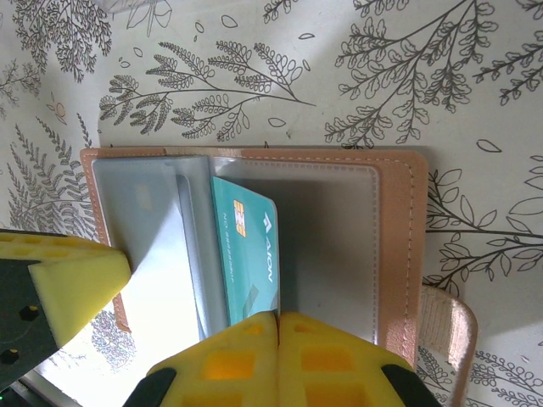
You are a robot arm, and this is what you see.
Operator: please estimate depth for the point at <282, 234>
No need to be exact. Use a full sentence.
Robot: The estimated depth of the point at <282, 234> from the camera is 12 cm.
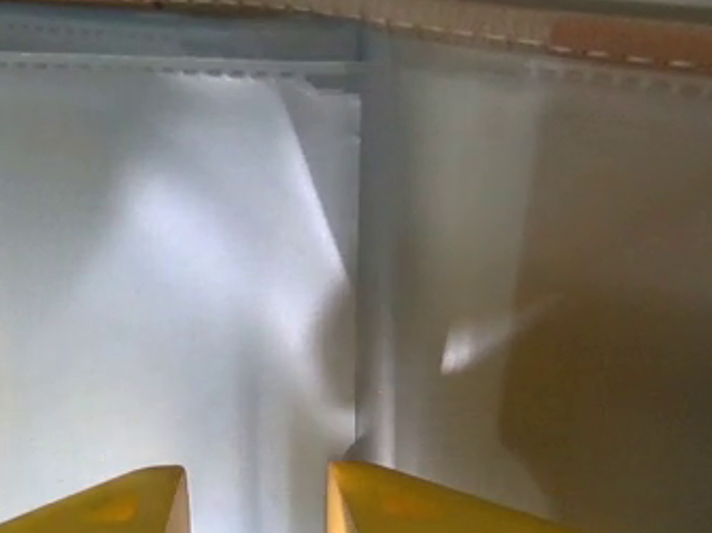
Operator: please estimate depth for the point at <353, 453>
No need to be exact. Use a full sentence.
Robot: The estimated depth of the point at <353, 453> from the camera is 10 cm.
